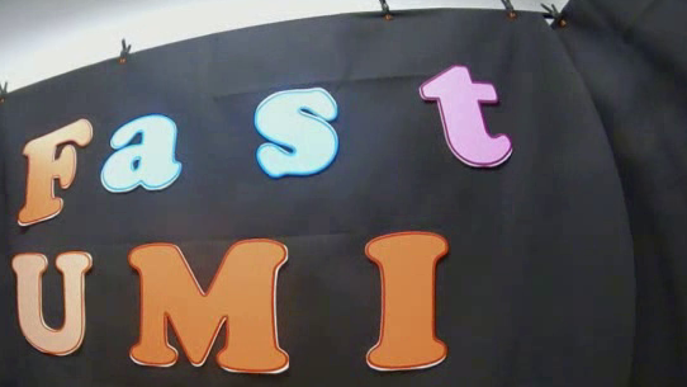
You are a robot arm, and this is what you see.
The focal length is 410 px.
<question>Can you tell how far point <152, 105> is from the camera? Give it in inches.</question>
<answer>approximately 39.9 in</answer>
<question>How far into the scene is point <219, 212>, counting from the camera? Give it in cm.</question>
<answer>approximately 87.8 cm</answer>
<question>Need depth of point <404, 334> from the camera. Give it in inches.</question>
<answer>approximately 30.0 in</answer>
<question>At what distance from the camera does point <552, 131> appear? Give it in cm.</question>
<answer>approximately 91.5 cm</answer>
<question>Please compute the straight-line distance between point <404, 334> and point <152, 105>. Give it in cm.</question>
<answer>approximately 89.4 cm</answer>
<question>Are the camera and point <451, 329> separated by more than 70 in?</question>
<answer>no</answer>
